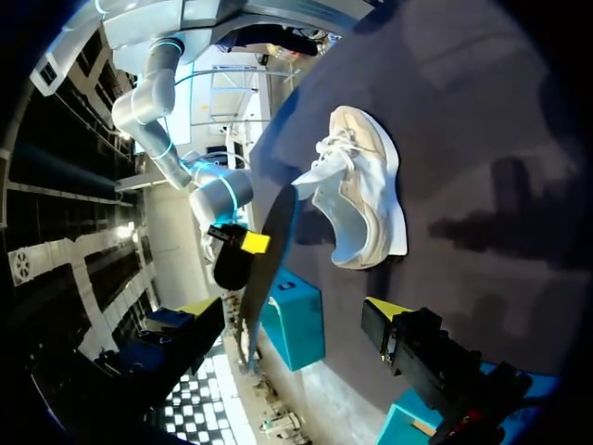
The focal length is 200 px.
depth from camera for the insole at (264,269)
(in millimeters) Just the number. 227
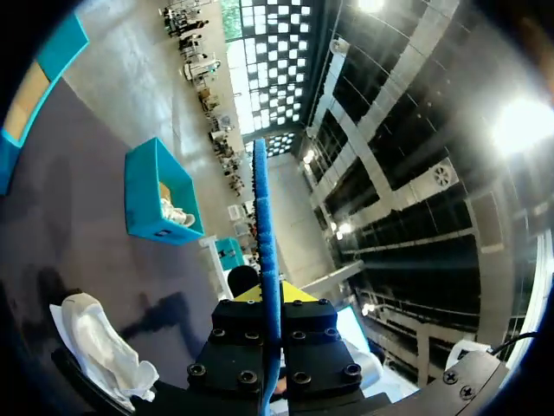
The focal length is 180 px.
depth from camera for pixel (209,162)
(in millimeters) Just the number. 6238
